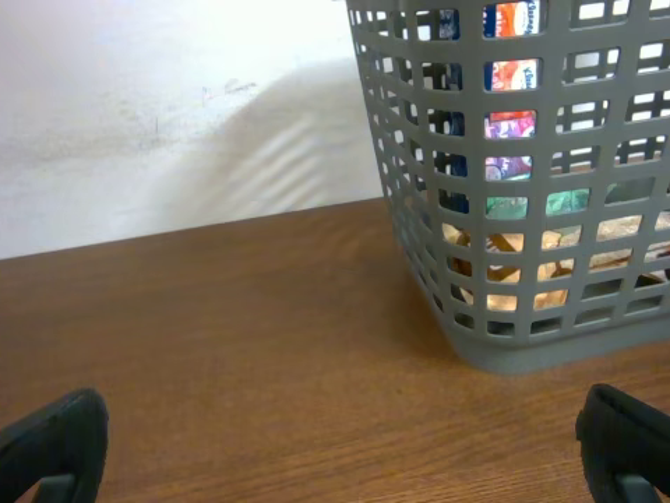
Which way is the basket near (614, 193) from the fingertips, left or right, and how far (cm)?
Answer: Right by 14.0 centimetres.
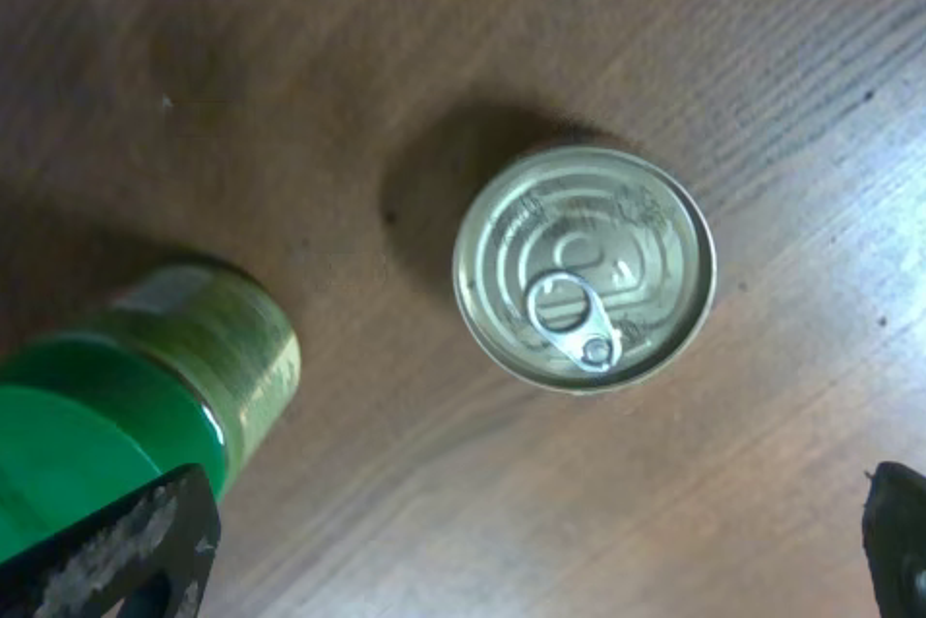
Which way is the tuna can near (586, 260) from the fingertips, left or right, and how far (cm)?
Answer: Right by 1.2 centimetres.
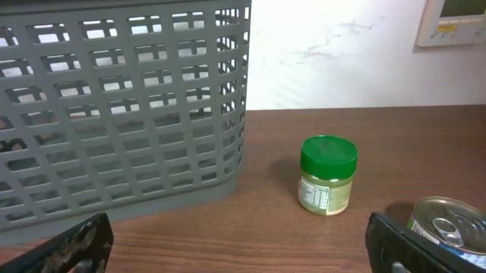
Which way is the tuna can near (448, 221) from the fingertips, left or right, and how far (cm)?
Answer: Right by 22.0 centimetres.
